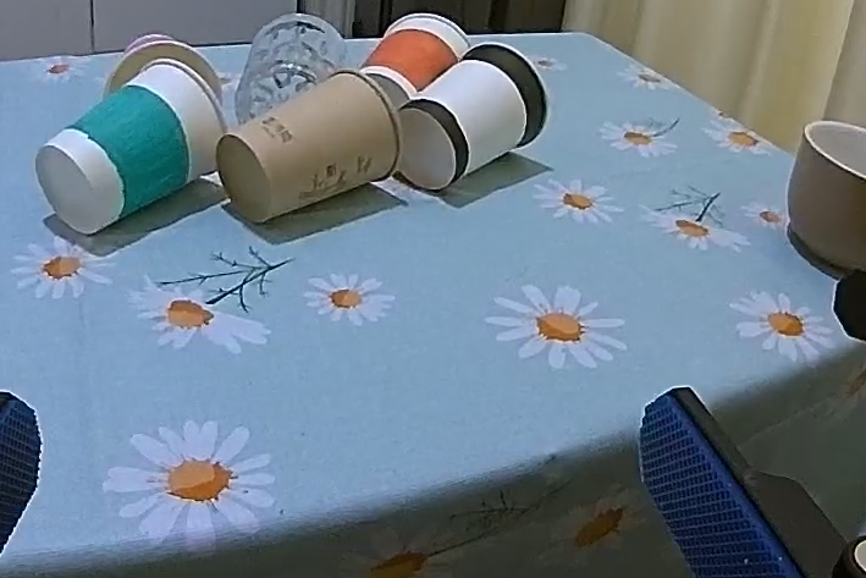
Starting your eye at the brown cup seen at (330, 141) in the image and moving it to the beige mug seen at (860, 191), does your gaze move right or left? right
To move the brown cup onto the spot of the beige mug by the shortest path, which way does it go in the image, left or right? right
